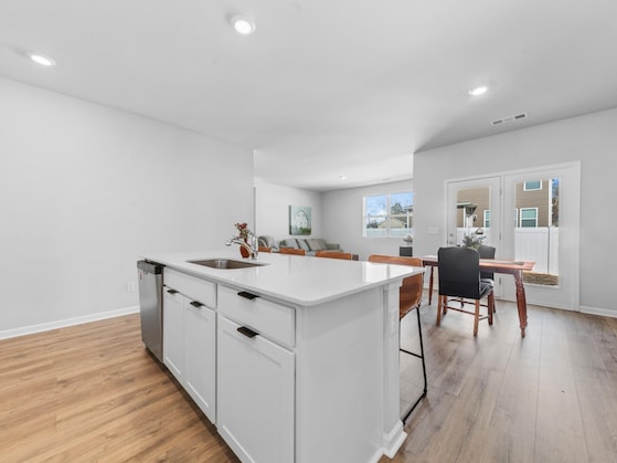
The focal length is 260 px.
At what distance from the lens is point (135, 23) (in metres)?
1.88

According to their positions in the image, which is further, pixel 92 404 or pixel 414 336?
pixel 414 336

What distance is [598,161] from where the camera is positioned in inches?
135

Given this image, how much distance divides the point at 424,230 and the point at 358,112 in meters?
2.63

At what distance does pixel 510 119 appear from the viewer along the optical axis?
358 centimetres

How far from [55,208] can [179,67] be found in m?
2.05

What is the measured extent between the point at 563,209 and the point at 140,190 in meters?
5.75

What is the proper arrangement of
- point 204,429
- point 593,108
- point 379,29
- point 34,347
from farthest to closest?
point 593,108
point 34,347
point 379,29
point 204,429

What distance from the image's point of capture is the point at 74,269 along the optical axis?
290 centimetres

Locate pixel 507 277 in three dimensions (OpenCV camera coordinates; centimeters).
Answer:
(309, 72, 415)

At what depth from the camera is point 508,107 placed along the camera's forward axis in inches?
127

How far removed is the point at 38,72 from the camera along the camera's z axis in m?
2.43

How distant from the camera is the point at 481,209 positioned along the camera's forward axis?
4.34m

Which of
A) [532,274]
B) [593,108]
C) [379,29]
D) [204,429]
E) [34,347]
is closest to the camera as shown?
[204,429]

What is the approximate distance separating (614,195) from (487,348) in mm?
2799

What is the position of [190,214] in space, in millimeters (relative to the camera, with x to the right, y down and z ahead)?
(-1766, -246, 3836)

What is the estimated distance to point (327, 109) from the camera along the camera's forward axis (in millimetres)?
3245

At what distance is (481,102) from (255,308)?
3.50 m

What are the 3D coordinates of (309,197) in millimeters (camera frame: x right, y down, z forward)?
(18, -1218, 9280)

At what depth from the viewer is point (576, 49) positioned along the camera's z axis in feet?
7.22

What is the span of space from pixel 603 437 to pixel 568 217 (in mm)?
3278

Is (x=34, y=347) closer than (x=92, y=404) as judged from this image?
No

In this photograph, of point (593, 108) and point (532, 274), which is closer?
point (593, 108)
